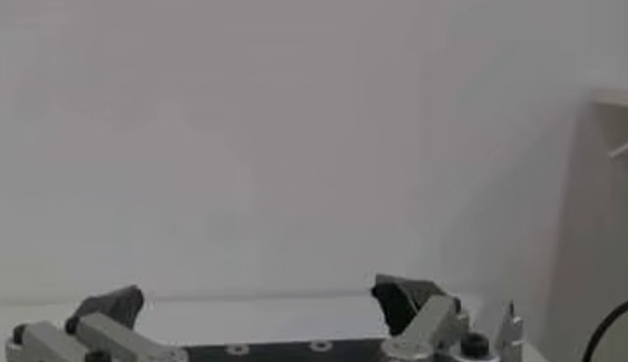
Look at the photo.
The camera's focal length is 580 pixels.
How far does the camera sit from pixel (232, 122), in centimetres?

Looks like 59.5 cm.

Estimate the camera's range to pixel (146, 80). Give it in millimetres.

I'd say 574 mm.

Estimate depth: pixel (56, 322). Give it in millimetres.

563 mm.

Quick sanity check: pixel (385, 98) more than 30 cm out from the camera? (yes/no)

yes

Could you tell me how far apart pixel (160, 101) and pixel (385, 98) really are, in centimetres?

My estimate is 23.3 cm.

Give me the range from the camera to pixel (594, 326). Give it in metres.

That's 0.668 m.

